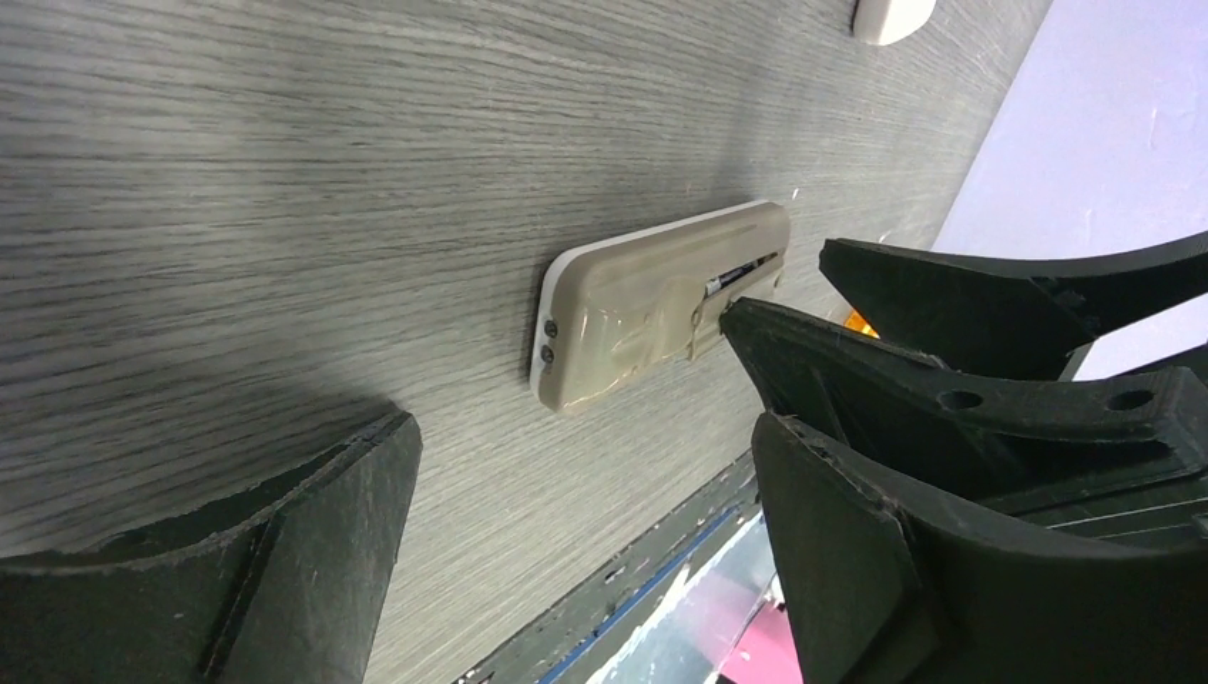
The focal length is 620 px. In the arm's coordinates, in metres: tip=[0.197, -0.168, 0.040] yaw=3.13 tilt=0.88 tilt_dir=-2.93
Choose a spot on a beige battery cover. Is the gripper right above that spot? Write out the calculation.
Beige battery cover: at (640, 288)
Going straight down, the gripper lands at: (494, 358)
Offset right in the picture ≈ 0.040 m
Offset up in the picture ≈ 0.010 m
Picture right, in the arm's axes = (cos(yaw), sin(yaw)) = (cos(3.13), sin(3.13)) = (-1.000, 0.012)
Picture up, in the arm's axes = (-sin(yaw), cos(yaw)) = (-0.012, -1.000)
Move = offset right × picture right + offset up × picture up = 0.040 × (-1.000, 0.012) + 0.010 × (-0.012, -1.000) = (-0.040, -0.010) m
New position = tip + move = (0.197, -0.168) + (-0.040, -0.010) = (0.157, -0.178) m
Distance to move = √((-0.040)² + (-0.010)²) = 0.041 m
Lined up (within 0.02 m)? 0.041 ≥ 0.02, so no
